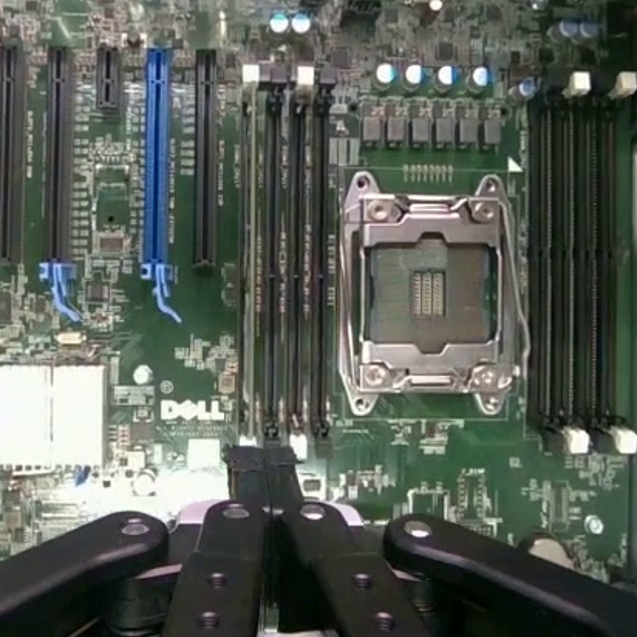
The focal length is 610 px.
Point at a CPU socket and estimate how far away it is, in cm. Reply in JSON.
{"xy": [433, 322], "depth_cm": 25.9}
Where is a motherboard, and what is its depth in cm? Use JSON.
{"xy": [292, 194], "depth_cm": 26.0}
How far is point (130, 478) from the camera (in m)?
0.257
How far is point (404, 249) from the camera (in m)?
0.259
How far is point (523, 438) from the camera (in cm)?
26.2
